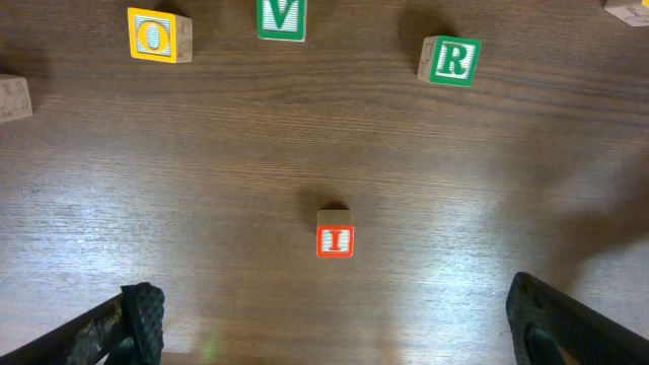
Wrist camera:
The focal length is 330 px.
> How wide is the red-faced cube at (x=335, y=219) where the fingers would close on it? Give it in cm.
2.9 cm
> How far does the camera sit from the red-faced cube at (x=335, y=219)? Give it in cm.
27.8 cm
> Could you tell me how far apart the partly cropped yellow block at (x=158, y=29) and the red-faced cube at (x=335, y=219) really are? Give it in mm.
187 mm
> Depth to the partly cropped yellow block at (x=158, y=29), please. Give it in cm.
21.2 cm
